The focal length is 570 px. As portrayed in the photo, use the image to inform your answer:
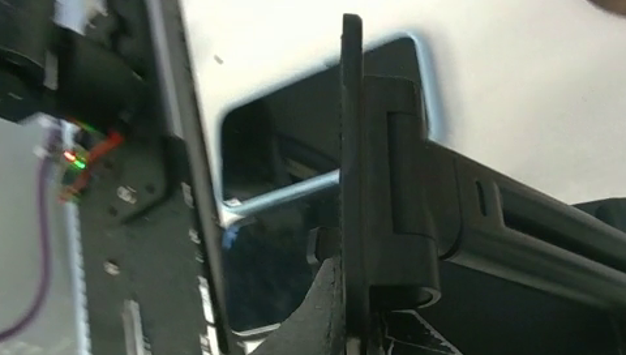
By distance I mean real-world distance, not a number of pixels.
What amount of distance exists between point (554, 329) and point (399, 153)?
0.128 metres

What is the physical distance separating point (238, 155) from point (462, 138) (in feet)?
0.477

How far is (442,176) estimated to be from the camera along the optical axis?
106 millimetres

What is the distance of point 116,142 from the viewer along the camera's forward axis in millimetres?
437

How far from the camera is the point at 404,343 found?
0.087m

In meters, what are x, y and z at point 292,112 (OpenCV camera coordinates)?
(-0.011, -0.039, 0.347)

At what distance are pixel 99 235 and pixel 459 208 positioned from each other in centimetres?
37.9

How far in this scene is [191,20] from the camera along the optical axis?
1.452ft

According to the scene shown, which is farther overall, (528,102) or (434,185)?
(528,102)

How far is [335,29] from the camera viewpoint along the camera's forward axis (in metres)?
0.357

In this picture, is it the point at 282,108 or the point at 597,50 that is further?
the point at 282,108

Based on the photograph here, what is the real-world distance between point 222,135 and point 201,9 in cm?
11.8

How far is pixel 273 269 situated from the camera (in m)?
0.326

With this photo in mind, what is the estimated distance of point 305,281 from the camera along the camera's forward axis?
31.1 cm

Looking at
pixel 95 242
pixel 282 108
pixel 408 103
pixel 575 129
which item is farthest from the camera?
pixel 95 242

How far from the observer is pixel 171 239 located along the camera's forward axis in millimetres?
393

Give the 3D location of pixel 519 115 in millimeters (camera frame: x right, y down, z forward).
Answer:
(103, -31, 274)

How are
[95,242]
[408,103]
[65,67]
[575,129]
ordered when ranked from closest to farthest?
[408,103] < [575,129] < [65,67] < [95,242]

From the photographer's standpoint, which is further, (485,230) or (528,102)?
(528,102)

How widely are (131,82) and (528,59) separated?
11.17 inches

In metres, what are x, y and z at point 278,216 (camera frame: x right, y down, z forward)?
(-0.019, 0.023, 0.334)

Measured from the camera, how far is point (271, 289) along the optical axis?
0.323 metres

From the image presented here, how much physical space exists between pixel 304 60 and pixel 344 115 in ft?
0.880
